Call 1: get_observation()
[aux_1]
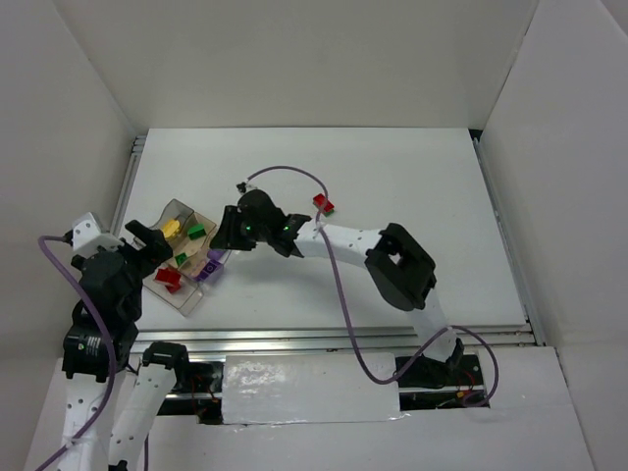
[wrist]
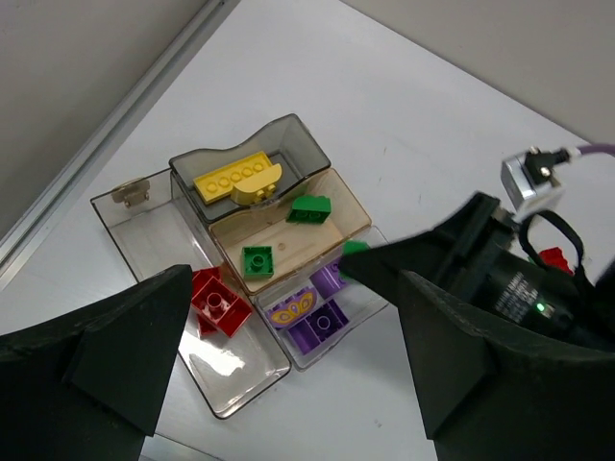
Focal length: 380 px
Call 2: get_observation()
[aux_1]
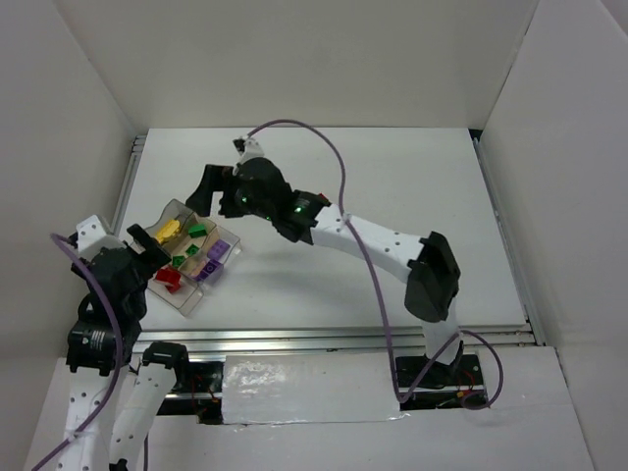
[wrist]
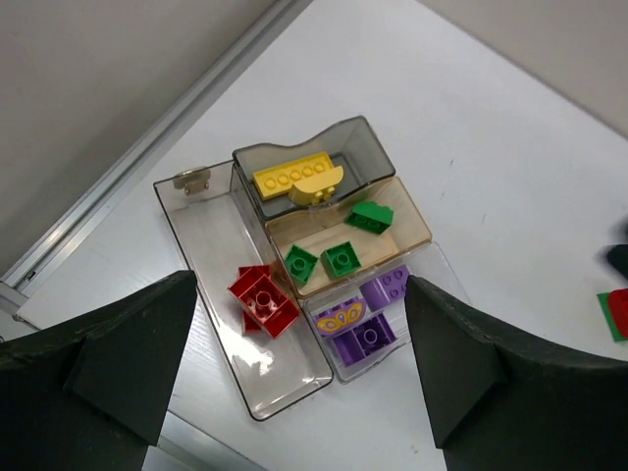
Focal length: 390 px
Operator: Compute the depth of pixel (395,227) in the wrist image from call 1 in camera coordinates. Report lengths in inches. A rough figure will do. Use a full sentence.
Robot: The camera depth at pixel (395,227) in the wrist image from call 1 is 20 inches.
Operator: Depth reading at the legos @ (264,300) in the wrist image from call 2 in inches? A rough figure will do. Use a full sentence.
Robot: The camera sees the legos @ (264,300) in the wrist image from call 2 at a depth of 14 inches.
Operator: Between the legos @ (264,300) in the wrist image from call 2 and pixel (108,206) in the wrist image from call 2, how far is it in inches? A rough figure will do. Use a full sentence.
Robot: The direct distance between pixel (108,206) in the wrist image from call 2 and the legos @ (264,300) in the wrist image from call 2 works out to 8 inches.
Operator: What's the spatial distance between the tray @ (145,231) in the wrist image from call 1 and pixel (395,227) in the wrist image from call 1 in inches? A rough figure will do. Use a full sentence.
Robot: The distance of the tray @ (145,231) in the wrist image from call 1 from pixel (395,227) in the wrist image from call 1 is about 12 inches.
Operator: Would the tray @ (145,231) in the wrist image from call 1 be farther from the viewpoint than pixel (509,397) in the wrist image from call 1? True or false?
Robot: true
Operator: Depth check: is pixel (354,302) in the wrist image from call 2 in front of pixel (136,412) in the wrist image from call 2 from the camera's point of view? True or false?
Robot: false
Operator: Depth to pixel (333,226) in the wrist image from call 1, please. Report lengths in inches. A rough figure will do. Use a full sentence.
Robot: The camera depth at pixel (333,226) in the wrist image from call 1 is 19 inches.
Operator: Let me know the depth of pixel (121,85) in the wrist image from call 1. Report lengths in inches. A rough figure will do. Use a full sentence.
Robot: From the lens, pixel (121,85) in the wrist image from call 1 is about 19 inches away.
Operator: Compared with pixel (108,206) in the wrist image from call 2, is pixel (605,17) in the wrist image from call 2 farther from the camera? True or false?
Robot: true
